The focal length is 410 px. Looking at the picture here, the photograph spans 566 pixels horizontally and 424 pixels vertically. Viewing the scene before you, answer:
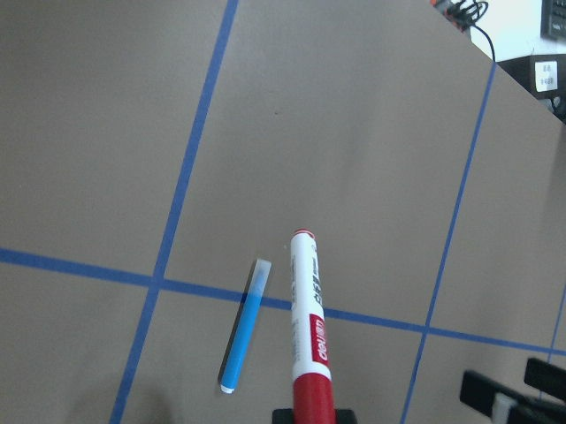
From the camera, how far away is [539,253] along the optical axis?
731mm

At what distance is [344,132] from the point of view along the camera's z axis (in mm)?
465

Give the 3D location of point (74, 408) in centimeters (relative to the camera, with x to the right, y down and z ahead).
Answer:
(-17.3, 16.3, 34.0)

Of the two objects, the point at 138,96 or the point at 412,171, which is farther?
the point at 412,171

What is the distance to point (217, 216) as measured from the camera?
15.41 inches

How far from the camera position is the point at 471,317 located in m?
0.64

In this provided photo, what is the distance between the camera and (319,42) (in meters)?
0.43

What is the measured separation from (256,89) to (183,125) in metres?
0.08

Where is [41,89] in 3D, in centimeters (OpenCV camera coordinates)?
(-18.0, -9.3, 30.5)

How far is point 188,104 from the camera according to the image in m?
0.37

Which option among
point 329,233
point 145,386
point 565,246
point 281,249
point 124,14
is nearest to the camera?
point 124,14

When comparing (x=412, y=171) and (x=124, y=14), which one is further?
(x=412, y=171)

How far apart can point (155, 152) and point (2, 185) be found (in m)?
0.12

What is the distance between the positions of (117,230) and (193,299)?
9.7 cm

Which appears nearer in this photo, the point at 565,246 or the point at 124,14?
the point at 124,14

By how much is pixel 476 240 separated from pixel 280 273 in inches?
13.81

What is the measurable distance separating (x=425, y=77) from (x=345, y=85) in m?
0.14

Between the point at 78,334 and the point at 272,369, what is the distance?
203 mm

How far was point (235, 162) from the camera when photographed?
39.7cm

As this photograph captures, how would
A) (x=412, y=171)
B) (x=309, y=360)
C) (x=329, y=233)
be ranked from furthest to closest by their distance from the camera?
(x=412, y=171), (x=329, y=233), (x=309, y=360)

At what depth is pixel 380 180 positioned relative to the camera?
0.50 meters

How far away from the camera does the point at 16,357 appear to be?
314 millimetres

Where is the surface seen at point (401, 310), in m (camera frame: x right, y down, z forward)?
(0.158, 0.130, 0.549)
